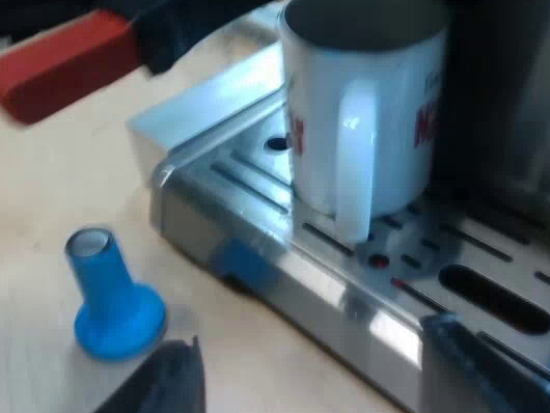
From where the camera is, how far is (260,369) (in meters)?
0.339

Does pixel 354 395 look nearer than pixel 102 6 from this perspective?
No

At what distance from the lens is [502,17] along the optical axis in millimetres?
299

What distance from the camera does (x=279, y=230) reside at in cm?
34.0

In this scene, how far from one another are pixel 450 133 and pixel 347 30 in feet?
0.321

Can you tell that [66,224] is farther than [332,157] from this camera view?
Yes

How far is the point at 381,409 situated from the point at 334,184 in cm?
11.7

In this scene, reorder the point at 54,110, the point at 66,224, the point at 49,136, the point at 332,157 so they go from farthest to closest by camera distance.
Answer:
the point at 49,136 > the point at 66,224 > the point at 332,157 > the point at 54,110

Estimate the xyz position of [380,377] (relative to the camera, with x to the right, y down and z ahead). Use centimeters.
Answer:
(5.0, 8.2, 30.0)

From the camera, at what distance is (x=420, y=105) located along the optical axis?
299 millimetres

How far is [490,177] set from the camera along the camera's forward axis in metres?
0.353

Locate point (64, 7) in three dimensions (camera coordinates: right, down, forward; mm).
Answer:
(-333, -315, 1044)

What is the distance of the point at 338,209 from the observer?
0.929 feet

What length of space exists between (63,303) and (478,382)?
338 millimetres

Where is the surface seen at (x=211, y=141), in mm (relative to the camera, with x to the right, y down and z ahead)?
(-41, -42, 411)

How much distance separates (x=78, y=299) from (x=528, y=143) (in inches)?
10.79

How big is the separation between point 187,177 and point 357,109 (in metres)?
0.144

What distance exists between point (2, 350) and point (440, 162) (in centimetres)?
27.4

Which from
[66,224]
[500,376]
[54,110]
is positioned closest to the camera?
[500,376]

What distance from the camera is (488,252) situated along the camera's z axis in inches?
12.32

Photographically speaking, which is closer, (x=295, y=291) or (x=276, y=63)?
(x=295, y=291)

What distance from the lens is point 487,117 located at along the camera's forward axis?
33.7 cm

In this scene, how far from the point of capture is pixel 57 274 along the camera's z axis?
41.0 centimetres
